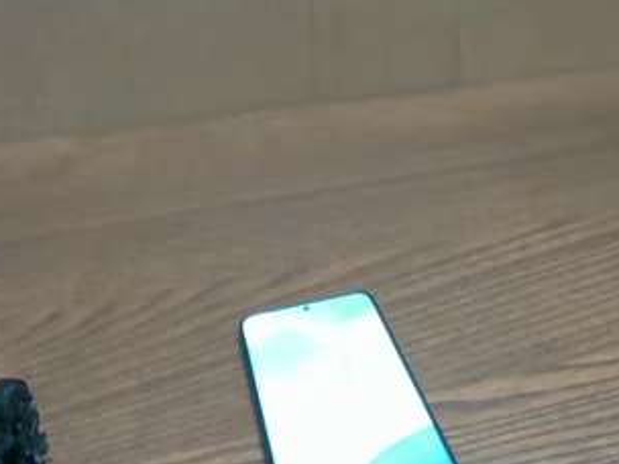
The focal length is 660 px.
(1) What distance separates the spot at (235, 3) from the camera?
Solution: ~563 millimeters.
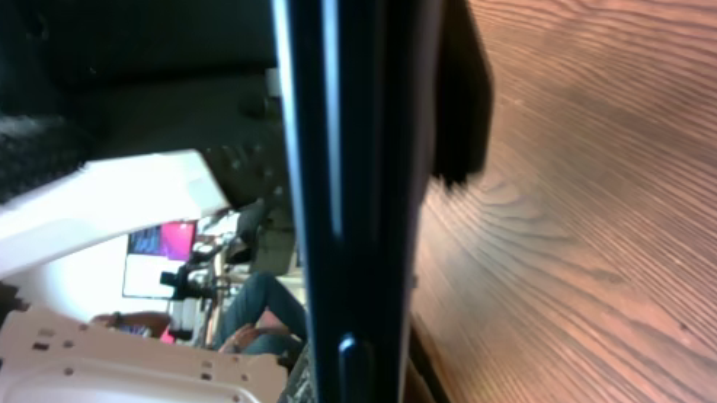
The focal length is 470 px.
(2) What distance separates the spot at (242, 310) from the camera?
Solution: ~2206 millimeters.
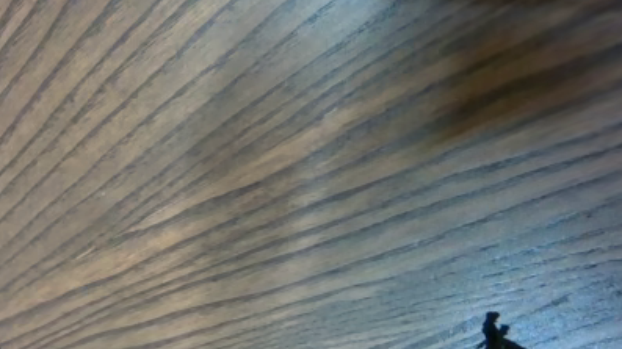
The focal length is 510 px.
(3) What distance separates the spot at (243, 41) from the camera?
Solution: ~146 millimeters.
